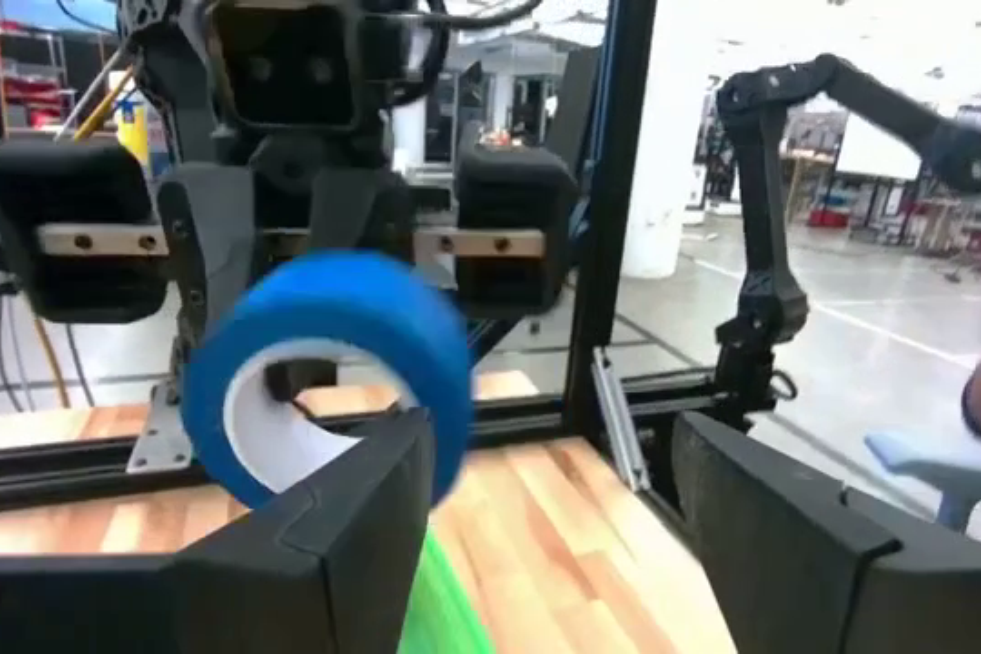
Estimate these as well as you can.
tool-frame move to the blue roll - left 45 millimetres; up 18 millimetres; forward 25 millimetres
